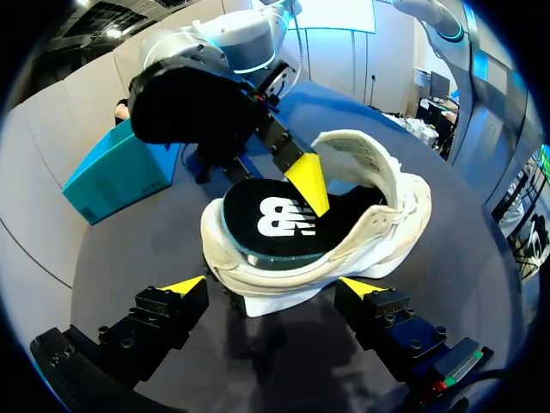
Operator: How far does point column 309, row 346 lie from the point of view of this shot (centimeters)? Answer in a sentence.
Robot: Point column 309, row 346 appears at a camera distance of 14.4 centimeters.
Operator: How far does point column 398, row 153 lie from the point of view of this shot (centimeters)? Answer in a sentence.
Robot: Point column 398, row 153 appears at a camera distance of 32.1 centimeters.
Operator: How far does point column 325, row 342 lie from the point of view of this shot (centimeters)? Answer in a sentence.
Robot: Point column 325, row 342 appears at a camera distance of 14.4 centimeters.
